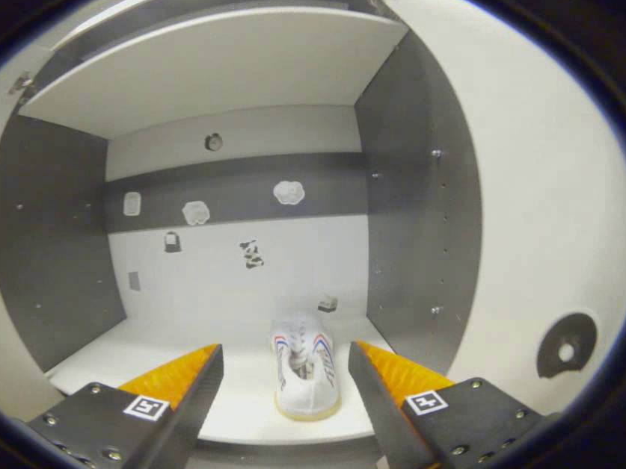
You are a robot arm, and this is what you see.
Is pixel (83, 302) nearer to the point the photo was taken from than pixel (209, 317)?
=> Yes
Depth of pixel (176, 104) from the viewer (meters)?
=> 0.298
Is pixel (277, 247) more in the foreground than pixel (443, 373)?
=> No
